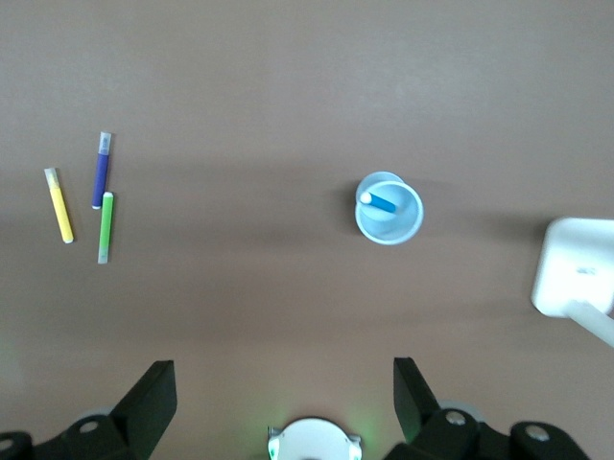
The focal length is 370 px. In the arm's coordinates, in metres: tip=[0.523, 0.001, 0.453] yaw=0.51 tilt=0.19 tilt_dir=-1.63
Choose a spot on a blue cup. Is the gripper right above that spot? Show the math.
Blue cup: pixel (385, 227)
Spot straight below the gripper: (329, 191)
Gap right in the picture: about 0.088 m
Gap up in the picture: about -0.050 m
Picture right, in the arm's axes = (cos(yaw), sin(yaw)) = (cos(0.51), sin(0.51)) = (0.873, 0.488)
Picture up, in the arm's axes = (-sin(yaw), cos(yaw)) = (-0.488, 0.873)
Move = gap right * picture right + gap up * picture up = 0.088 * (0.873, 0.488) + (-0.050) * (-0.488, 0.873) = (0.101, -0.001) m
New position = tip + move = (0.523, 0.001) + (0.101, -0.001) = (0.624, 0.000) m
Distance to move = sqrt(0.101^2 + (-0.001)^2) = 0.101 m
Lined up (within 0.02 m)? 0.101 >= 0.02, so no
